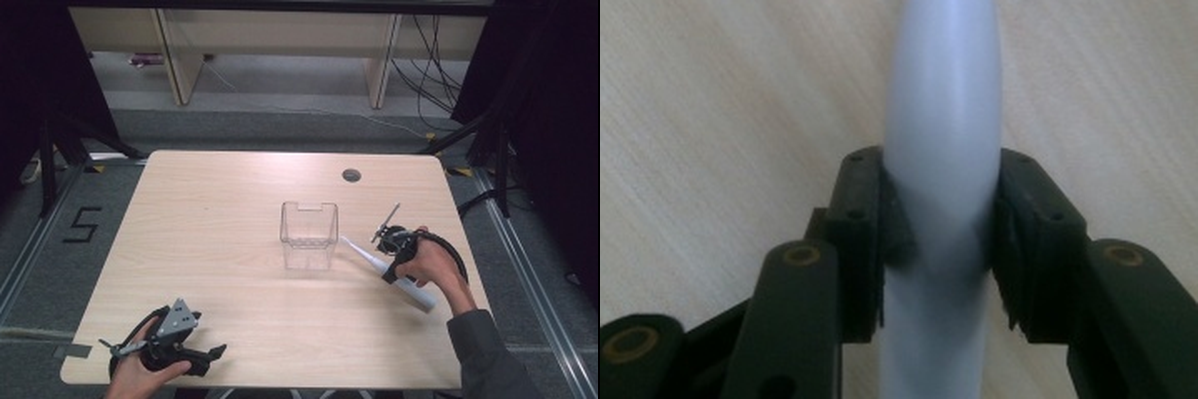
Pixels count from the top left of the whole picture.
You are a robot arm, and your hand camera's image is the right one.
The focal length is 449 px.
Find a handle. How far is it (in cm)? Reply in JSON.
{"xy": [942, 173], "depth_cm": 8.5}
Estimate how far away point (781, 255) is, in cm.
6.9
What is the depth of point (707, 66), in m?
0.119
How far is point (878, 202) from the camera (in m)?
0.080
